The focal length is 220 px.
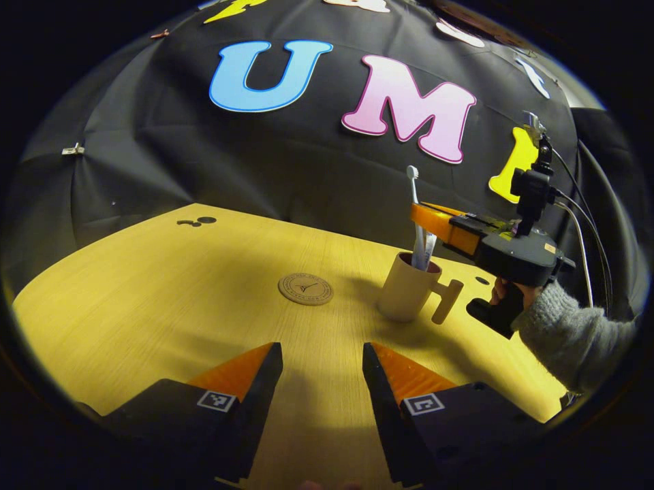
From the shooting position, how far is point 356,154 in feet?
1.708

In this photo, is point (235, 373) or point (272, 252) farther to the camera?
point (272, 252)

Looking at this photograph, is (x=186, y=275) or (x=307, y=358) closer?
(x=307, y=358)

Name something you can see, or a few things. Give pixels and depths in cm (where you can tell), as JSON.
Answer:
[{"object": "grey sleeve", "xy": [573, 333]}, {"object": "wooden table", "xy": [165, 299], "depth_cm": 23.3}, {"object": "beige cup", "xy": [404, 296], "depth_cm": 31.8}, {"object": "round coaster", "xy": [304, 288], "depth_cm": 36.5}, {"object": "white toothpaste tube", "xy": [428, 250], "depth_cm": 31.5}, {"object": "white toothbrush", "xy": [413, 190]}]

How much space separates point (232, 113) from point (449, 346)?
766 mm

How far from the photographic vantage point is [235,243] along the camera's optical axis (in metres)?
0.446

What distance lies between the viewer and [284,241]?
1.711 ft

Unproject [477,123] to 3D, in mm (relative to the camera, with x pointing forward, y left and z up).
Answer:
(432, -443, 413)

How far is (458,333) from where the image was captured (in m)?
0.319

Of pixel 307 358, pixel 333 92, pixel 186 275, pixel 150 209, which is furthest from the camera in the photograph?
pixel 150 209

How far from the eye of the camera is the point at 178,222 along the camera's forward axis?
46.5 centimetres

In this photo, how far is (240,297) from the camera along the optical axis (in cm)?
29.8

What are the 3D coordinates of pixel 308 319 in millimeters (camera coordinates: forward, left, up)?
(298, 26, -122)

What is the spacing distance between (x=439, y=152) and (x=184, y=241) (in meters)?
0.676

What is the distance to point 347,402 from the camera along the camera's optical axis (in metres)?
0.177

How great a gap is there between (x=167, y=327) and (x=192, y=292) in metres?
0.082

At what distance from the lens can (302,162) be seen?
540 millimetres

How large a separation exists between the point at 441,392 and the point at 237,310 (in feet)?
0.884
